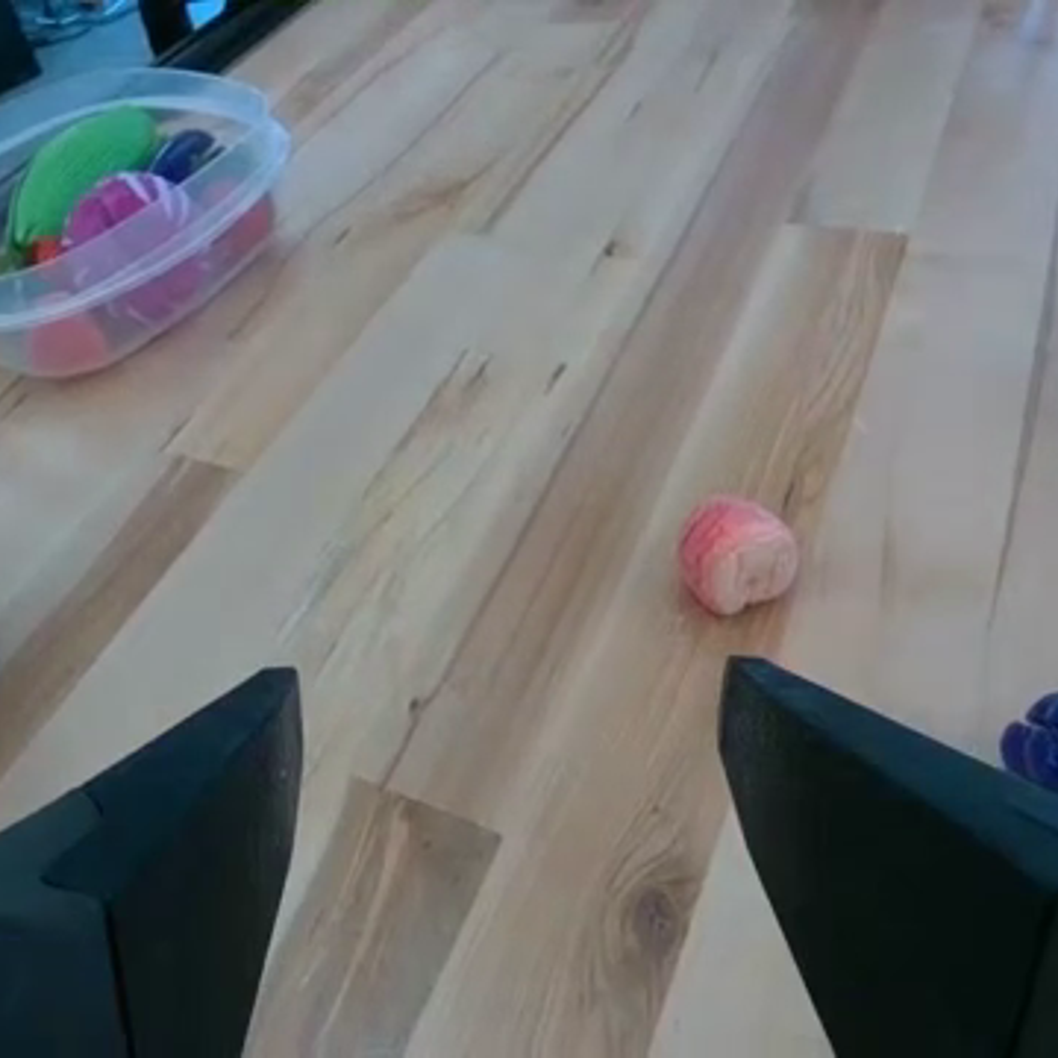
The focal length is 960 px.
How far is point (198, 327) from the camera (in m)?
0.387
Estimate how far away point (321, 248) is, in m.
0.410
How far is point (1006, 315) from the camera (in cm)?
29.9
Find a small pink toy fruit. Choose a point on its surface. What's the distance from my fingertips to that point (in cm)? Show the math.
Where the fingertips would meet: pixel (506, 706), depth ≈ 11.0 cm
Small pink toy fruit: pixel (739, 553), depth ≈ 23.0 cm
Ahead = object depth − fingertip depth = 23.0 − 11.0 = 12.0 cm
Right of the fingertips ≈ 6.8 cm
Down from the fingertips ≈ -1.6 cm
Straight-line distance = √(ahead² + right² + down²) = √(12.0² + 6.8² + (-1.6)²) = 13.9 cm
